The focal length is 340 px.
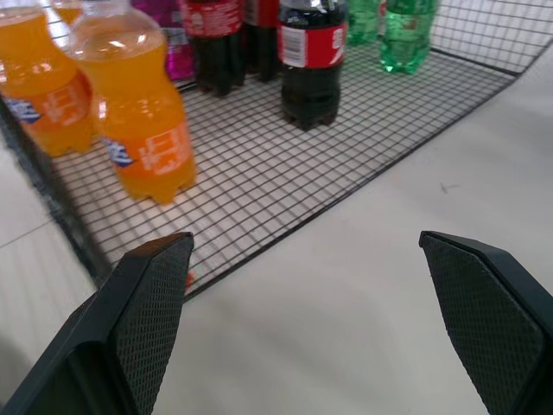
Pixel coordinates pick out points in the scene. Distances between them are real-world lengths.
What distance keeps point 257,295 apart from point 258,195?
9.4 centimetres

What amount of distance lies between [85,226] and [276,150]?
0.175 metres

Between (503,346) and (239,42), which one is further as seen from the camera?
(239,42)

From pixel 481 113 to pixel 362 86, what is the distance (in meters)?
0.133

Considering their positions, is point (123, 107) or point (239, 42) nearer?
point (123, 107)

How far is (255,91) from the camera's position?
405 millimetres

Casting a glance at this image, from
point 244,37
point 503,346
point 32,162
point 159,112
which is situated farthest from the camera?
point 244,37

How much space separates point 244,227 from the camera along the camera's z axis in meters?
0.252

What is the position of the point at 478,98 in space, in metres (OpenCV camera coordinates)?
(0.225, -0.124, 0.372)

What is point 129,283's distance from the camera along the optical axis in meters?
0.070

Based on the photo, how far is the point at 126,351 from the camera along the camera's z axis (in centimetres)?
6.2

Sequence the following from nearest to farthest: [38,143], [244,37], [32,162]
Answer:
[32,162]
[38,143]
[244,37]

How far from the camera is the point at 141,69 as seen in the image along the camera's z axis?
0.683ft

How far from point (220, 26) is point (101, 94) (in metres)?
0.167

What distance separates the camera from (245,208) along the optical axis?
267 mm

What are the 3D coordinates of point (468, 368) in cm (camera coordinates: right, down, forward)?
(4.6, 3.7, 7.9)

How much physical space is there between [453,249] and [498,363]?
28 mm

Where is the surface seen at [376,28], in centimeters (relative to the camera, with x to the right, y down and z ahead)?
(14.4, -26.0, 47.6)

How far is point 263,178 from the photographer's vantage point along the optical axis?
0.293m

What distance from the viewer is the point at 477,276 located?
0.076 m

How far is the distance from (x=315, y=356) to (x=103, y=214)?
0.199 meters

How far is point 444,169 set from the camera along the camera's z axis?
0.942 ft
